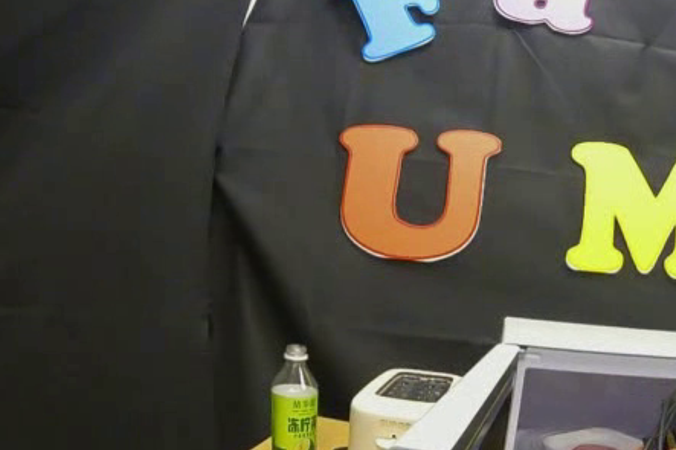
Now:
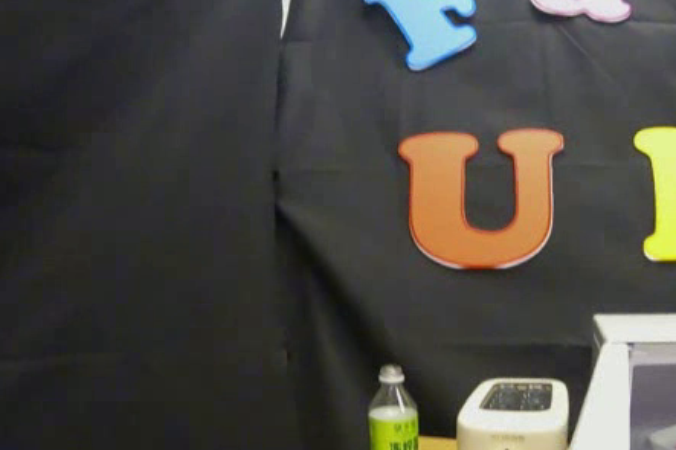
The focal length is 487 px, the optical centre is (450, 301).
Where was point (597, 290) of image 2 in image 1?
[514, 293]
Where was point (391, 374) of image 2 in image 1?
[295, 353]
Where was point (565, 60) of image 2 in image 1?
[517, 66]
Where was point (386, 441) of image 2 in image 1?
[285, 417]
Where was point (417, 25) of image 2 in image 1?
[379, 18]
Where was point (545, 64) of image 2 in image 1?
[496, 69]
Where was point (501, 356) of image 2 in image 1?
[413, 347]
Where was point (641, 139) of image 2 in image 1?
[579, 151]
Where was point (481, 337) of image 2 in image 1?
[396, 327]
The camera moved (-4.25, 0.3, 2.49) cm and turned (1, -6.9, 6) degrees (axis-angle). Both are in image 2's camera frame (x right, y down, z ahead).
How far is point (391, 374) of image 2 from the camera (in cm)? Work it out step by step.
In image 1: (295, 353)
Lens distortion: too large to triangulate
Depth by eye ≈ 56.8 cm
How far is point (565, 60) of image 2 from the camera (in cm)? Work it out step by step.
In image 1: (517, 66)
Lens distortion: too large to triangulate
Depth by eye ≈ 82.5 cm
